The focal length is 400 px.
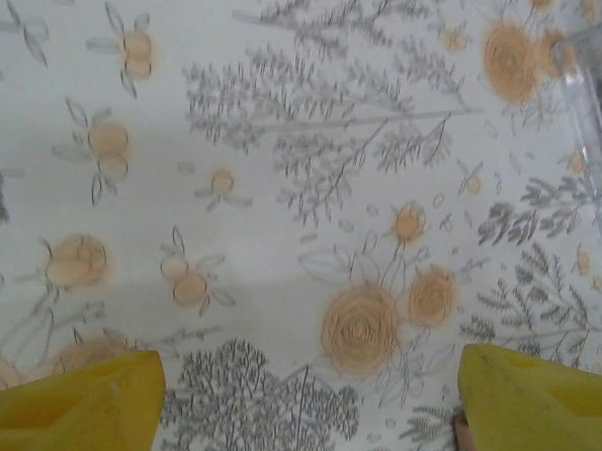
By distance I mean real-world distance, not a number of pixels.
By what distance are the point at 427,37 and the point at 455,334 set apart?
15.1 cm

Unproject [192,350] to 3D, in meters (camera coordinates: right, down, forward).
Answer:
(-0.041, 0.047, 0.149)

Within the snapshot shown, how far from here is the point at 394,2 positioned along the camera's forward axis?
191 mm

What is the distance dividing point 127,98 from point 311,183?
0.256ft

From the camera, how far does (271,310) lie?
16.1 cm

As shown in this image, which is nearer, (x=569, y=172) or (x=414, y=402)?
(x=414, y=402)

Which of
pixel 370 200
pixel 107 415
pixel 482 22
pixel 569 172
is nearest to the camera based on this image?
pixel 107 415

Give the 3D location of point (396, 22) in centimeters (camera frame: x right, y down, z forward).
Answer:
(4.7, -10.0, 19.1)

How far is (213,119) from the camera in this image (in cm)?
15.5

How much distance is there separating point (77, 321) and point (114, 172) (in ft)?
0.173

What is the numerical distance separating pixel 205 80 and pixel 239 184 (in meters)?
0.043

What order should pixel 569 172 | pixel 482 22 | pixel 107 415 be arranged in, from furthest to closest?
pixel 569 172, pixel 482 22, pixel 107 415

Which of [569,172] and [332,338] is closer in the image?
[332,338]

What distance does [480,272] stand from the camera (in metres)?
0.206

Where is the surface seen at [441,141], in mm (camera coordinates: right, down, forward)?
(72, -43, 199)

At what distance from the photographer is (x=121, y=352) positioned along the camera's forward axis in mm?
139

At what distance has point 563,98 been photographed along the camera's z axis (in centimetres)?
23.9

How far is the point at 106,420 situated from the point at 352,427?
0.428 feet

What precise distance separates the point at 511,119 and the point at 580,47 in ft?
0.278

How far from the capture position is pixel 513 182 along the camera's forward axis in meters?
0.219

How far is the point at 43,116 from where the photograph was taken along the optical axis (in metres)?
0.132

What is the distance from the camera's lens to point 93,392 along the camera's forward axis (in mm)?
71

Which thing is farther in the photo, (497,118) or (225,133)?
(497,118)
